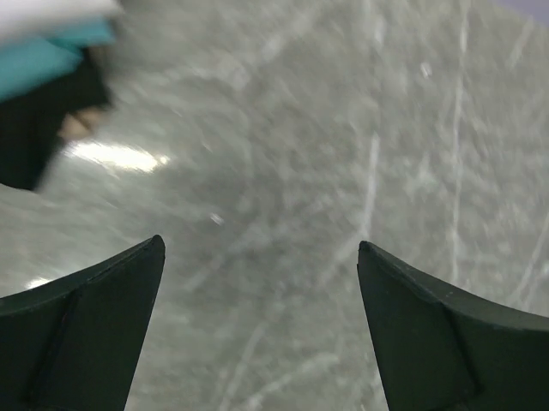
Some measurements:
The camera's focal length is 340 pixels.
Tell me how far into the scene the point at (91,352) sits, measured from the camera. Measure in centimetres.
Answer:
9 centimetres.
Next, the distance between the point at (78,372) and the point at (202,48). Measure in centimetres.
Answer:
26 centimetres.
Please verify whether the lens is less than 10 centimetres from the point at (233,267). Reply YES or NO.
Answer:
NO.
